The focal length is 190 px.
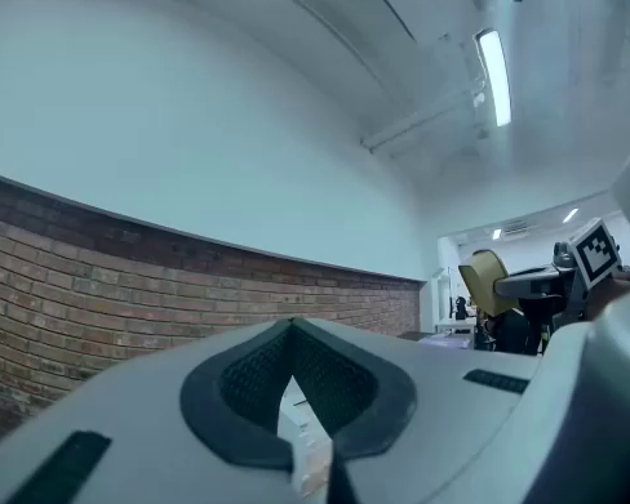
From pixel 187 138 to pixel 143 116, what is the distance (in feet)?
0.749

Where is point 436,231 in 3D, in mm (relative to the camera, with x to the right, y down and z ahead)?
(2136, -315, 3198)

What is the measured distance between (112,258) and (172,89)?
0.863 meters

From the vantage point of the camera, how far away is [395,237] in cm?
223.4

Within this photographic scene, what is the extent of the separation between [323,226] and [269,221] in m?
0.433

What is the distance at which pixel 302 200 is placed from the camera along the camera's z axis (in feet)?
3.875

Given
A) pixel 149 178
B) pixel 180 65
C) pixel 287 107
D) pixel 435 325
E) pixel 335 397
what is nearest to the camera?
pixel 335 397

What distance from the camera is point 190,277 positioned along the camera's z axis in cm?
77.5

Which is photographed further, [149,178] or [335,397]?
[149,178]

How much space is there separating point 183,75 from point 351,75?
1.634 meters

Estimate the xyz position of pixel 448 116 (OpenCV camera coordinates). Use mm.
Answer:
(1468, -1360, 1602)

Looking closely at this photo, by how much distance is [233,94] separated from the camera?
2.860ft

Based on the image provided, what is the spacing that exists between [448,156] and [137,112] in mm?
4140

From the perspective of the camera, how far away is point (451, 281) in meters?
3.698

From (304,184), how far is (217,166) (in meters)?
0.579

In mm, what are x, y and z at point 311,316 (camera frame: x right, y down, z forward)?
(-16, 430, 1286)

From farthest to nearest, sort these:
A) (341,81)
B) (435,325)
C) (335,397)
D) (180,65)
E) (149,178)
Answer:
(435,325), (341,81), (180,65), (149,178), (335,397)

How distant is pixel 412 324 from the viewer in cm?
269.9

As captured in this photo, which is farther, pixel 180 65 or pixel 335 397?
pixel 180 65

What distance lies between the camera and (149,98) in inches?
20.72

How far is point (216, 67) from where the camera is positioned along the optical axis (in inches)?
31.06

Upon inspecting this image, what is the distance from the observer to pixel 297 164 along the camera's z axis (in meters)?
1.196

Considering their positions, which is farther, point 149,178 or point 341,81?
point 341,81
